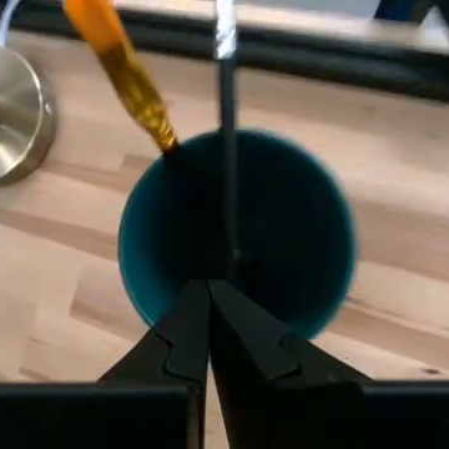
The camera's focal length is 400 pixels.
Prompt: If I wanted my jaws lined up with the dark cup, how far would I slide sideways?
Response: 1.3 cm to the left.

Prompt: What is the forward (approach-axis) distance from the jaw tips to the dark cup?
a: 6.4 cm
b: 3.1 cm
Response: a: 6.4 cm

